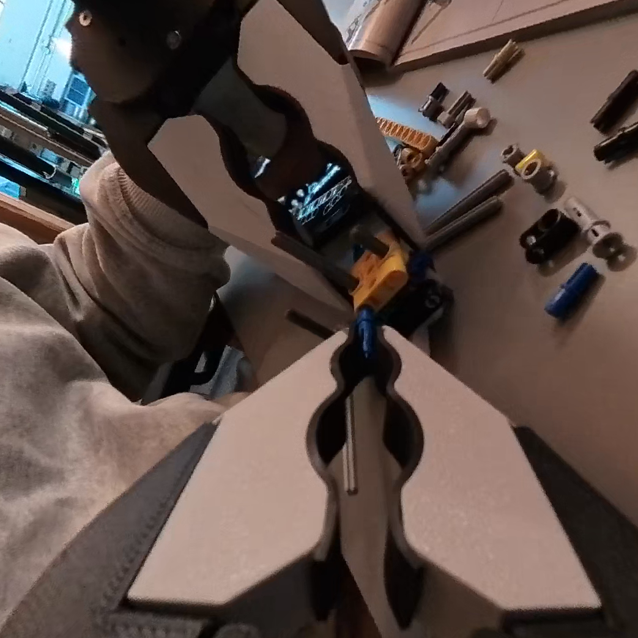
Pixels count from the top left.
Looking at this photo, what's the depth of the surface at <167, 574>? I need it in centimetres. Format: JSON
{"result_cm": 6.6}
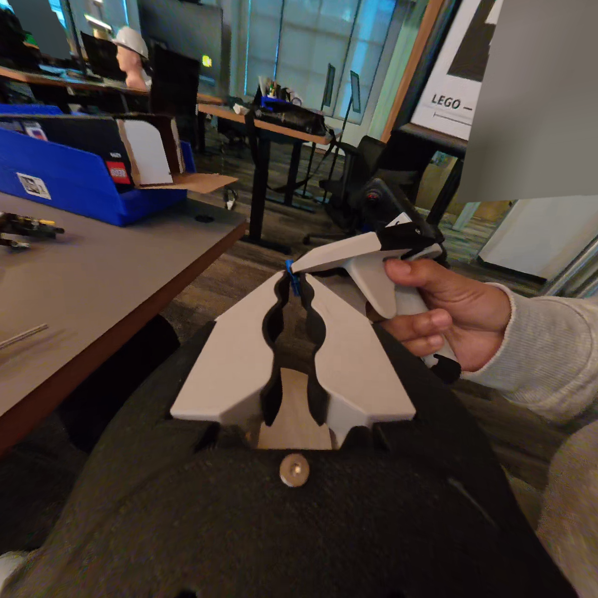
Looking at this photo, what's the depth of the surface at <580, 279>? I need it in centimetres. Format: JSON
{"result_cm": 206.3}
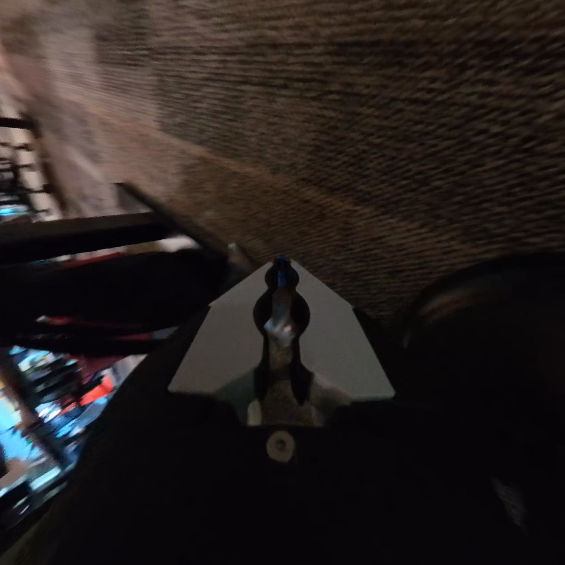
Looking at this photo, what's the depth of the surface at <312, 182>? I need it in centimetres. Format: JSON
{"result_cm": 31.5}
